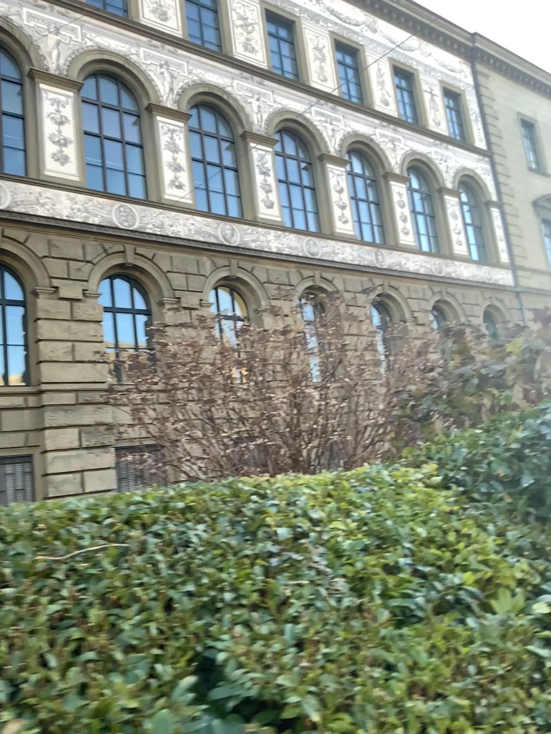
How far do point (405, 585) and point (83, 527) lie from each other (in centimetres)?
87

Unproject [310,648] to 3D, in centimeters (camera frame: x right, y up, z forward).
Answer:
(8, -61, 128)

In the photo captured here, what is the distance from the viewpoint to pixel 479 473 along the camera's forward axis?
95.9 inches

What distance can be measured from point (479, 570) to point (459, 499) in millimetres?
527

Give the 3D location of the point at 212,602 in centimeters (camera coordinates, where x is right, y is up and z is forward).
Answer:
(-14, -56, 139)

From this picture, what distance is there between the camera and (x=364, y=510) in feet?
6.59

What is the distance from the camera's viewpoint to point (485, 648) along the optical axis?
1.42 m

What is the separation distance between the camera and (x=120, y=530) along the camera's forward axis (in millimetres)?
1650

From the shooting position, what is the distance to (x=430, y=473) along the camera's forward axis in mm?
2490

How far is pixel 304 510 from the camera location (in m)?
1.95

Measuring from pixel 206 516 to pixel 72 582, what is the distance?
0.52m

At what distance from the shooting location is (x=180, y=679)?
44.6 inches

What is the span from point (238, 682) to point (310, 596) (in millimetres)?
359

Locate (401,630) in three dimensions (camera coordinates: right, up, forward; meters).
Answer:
(0.29, -0.63, 1.40)

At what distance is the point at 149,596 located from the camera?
53.9 inches

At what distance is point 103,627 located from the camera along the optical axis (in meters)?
1.23
